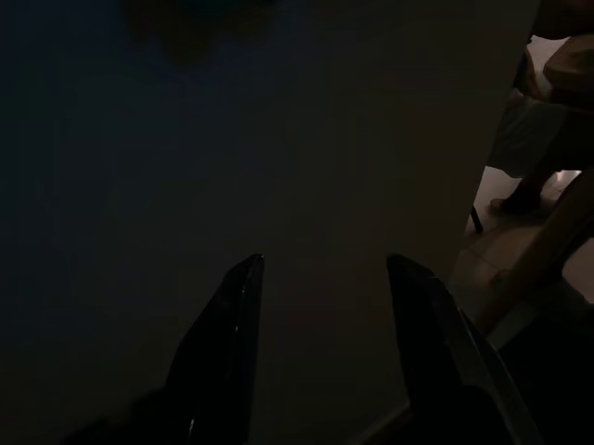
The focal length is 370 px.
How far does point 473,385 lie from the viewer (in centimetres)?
6.4

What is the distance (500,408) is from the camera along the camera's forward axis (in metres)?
0.06

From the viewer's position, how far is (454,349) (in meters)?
0.07

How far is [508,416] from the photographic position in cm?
6.1

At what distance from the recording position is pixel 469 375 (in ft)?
0.21

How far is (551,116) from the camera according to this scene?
2.845 feet

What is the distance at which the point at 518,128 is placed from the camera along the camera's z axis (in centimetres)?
90.0

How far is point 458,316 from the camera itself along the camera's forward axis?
0.246ft
